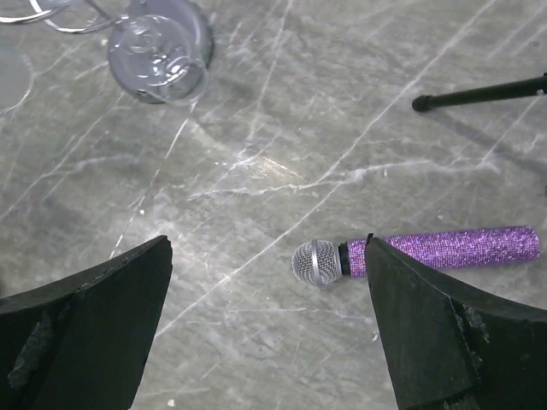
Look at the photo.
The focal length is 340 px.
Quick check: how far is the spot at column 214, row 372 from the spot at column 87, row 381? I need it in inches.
14.2 in.

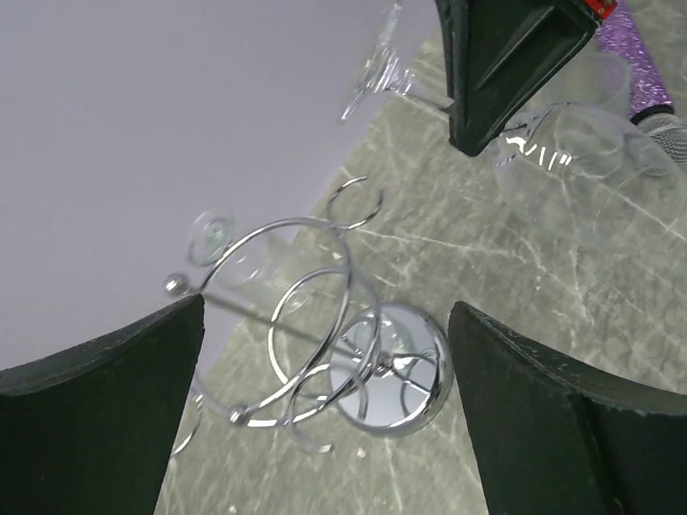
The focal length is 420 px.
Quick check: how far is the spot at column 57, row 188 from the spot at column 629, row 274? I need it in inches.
22.5 in.

